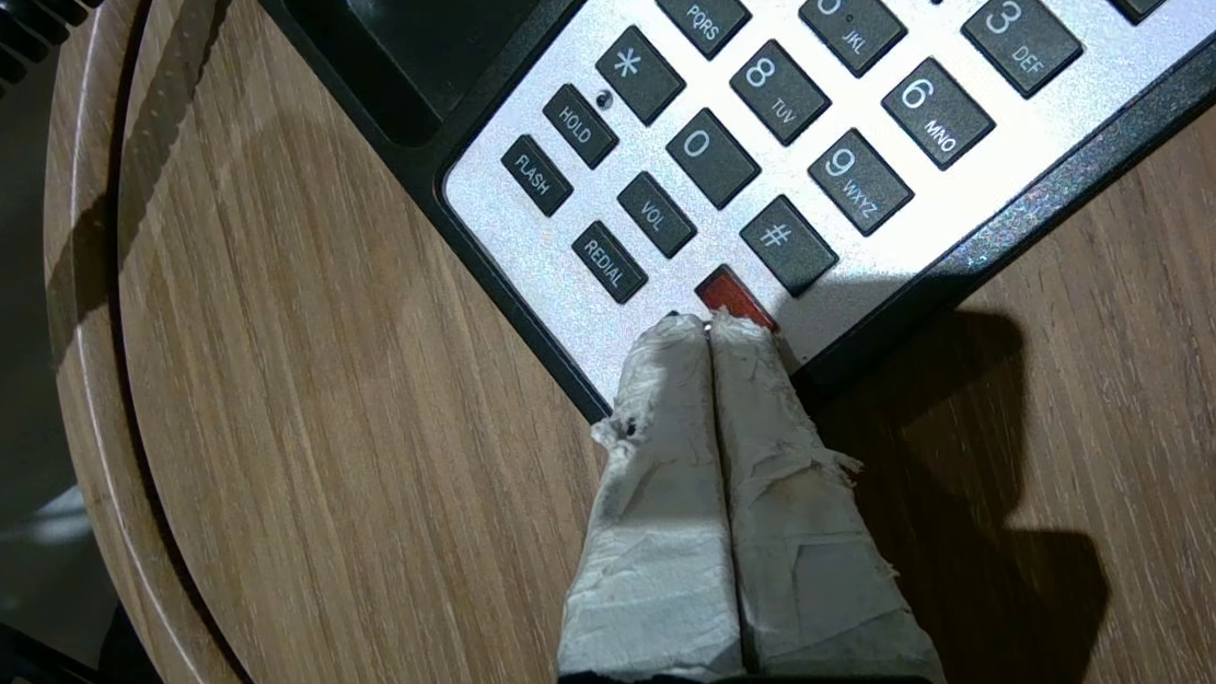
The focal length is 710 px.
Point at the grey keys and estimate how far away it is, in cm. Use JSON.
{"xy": [785, 95], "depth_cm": 11.8}
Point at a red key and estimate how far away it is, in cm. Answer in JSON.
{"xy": [736, 298], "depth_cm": 12.6}
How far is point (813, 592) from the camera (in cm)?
7.6
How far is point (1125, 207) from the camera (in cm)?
13.7
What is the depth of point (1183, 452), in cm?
13.7
